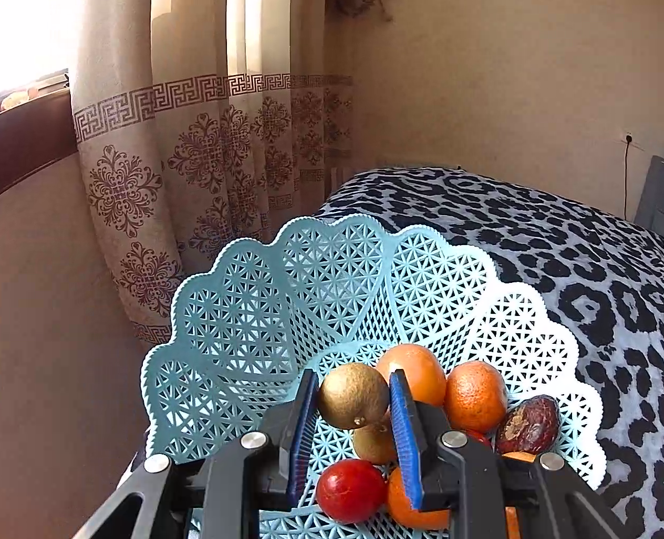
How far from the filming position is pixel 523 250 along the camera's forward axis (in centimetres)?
30.0

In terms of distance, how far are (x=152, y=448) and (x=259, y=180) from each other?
2.738 ft

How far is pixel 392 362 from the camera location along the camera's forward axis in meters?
0.150

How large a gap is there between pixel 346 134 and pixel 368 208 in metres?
1.363

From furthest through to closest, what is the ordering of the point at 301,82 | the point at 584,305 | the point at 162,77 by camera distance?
the point at 301,82
the point at 162,77
the point at 584,305

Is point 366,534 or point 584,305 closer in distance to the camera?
point 366,534

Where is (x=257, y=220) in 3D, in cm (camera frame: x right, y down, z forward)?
(-19.2, -12.7, 81.1)

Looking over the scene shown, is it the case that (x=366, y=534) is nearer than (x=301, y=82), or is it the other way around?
(x=366, y=534)

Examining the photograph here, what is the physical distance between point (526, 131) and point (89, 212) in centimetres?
171.3

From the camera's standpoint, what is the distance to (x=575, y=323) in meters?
0.218

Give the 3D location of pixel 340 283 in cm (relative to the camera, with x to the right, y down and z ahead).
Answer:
(0.5, 0.9, 20.4)

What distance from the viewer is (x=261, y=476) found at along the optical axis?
0.226 ft

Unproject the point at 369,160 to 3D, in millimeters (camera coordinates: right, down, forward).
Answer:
(189, -579, 1645)

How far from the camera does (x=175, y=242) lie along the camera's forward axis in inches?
19.28

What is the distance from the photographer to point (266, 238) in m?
0.918

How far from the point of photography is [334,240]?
0.202 m

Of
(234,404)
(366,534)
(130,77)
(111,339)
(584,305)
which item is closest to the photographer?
(366,534)

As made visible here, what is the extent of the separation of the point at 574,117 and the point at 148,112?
1740 millimetres

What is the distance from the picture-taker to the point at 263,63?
0.741 metres

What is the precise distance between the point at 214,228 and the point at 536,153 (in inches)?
60.16

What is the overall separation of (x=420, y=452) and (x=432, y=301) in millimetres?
144

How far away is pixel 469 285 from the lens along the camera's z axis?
200 millimetres

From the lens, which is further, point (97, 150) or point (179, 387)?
point (97, 150)
